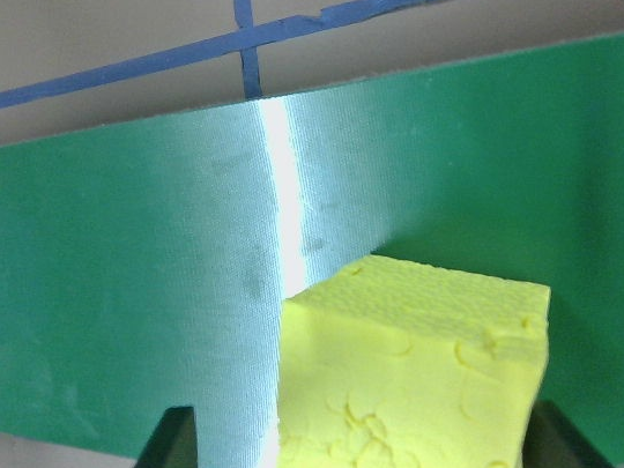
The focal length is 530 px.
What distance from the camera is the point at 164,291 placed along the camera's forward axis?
0.739 ft

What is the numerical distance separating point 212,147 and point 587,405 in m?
0.152

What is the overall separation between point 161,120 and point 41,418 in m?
0.171

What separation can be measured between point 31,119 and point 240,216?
0.720 ft

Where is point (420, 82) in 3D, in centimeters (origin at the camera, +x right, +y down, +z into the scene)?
(3.3, -4.7, 16.4)

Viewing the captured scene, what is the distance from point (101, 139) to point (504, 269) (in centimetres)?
16.9

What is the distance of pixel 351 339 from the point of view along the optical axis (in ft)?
0.399

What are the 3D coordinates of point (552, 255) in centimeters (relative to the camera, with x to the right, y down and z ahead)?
(7.1, 0.6, 15.6)

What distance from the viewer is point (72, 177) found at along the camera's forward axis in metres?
0.238

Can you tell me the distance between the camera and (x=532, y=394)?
0.113 meters

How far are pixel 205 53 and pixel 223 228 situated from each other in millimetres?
118

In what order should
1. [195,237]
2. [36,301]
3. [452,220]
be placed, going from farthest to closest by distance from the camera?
[36,301], [195,237], [452,220]

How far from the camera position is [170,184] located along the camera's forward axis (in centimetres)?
21.4

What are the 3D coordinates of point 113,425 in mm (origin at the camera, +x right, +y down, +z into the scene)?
(-92, 89, 250)

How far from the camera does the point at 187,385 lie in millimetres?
227

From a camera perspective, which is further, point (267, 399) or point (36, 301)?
point (36, 301)

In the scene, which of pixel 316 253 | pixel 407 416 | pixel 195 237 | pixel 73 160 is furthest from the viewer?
pixel 73 160

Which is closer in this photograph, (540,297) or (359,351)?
(359,351)

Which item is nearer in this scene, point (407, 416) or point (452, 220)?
point (407, 416)

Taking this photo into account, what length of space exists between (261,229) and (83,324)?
4.32 inches

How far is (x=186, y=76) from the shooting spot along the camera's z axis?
285 mm

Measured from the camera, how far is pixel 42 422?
0.900 feet

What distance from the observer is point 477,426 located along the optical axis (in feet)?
0.382
